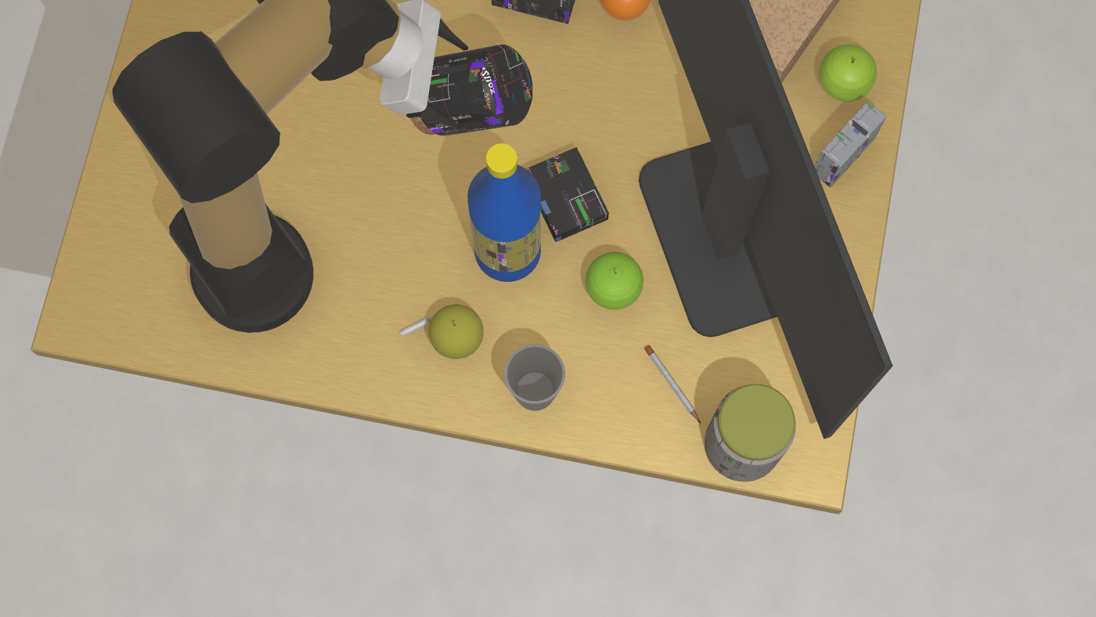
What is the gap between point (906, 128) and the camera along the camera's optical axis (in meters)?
2.726

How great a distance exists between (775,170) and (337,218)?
0.551m

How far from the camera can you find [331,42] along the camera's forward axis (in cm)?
161.0

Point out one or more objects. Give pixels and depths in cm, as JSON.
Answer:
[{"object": "jar", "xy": [750, 432], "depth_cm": 173.4}, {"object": "box", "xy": [849, 143], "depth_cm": 188.2}]

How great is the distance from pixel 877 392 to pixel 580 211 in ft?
2.890

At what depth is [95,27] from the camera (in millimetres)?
2767

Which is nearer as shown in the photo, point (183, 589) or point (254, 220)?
point (254, 220)

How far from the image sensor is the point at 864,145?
75.45 inches

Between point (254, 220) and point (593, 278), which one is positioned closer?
point (254, 220)

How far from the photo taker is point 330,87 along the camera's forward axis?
1.975 m

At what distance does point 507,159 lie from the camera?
64.27 inches

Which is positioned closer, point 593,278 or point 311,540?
point 593,278

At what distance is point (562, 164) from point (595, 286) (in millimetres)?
158

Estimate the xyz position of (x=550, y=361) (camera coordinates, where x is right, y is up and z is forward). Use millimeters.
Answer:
(3, -57, 1830)

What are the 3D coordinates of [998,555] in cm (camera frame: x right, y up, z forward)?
(68.1, -37.3, 254.5)

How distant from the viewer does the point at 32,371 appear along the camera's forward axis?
8.579ft

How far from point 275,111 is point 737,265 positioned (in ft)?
1.853

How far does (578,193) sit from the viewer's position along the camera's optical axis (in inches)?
75.35
